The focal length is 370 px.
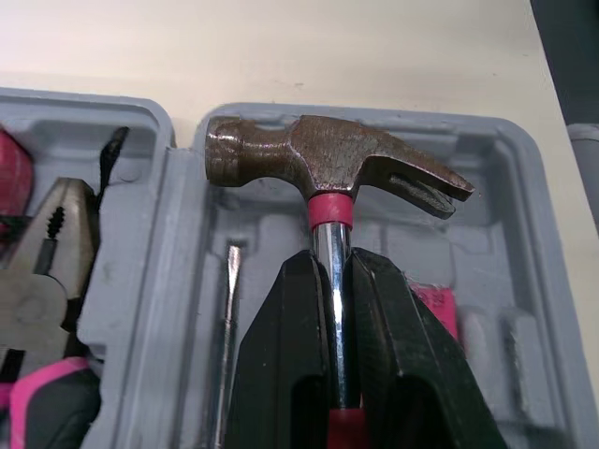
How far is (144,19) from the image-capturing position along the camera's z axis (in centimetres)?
17.5

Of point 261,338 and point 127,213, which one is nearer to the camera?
point 261,338

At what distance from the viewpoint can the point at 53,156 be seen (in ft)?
0.45

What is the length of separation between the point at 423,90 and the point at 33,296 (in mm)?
167

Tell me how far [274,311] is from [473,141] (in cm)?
9.9

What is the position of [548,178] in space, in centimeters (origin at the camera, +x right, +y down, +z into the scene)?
(10.1, -2.0, 15.0)

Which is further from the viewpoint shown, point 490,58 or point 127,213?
point 490,58

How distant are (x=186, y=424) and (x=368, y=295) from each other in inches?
2.43

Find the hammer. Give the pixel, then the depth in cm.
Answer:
(328,164), 10.1 cm

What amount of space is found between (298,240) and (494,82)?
0.12 meters

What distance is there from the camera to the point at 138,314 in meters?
0.10

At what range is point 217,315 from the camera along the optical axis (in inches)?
4.27

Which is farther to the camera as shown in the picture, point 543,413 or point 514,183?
point 514,183

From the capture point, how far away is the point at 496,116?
161 mm

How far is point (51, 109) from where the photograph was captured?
0.424ft

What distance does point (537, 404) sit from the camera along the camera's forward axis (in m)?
0.10

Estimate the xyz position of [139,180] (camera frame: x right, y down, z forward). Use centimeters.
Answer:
(-5.4, -1.5, 12.2)

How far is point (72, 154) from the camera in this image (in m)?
0.14
